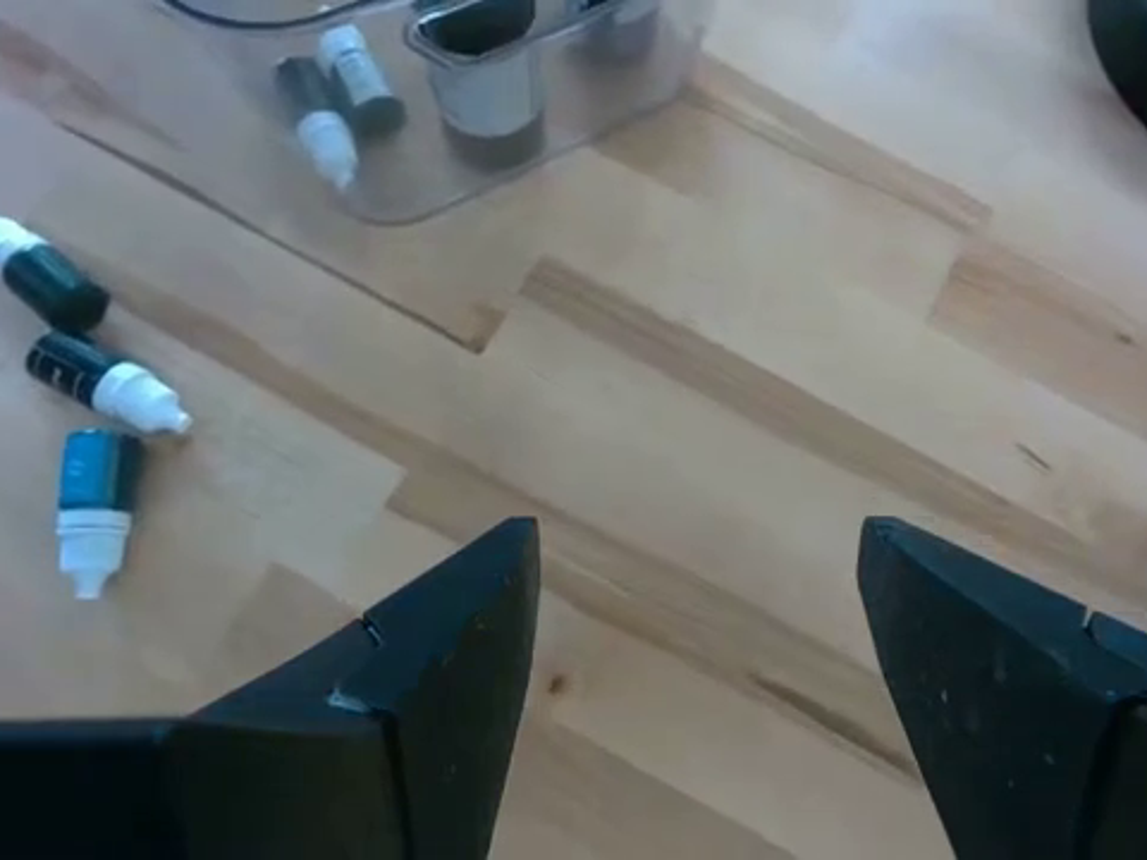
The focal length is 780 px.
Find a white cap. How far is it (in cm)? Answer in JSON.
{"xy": [91, 529], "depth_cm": 21.9}
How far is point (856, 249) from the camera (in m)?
0.281
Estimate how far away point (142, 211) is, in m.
0.261
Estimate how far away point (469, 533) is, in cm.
24.4
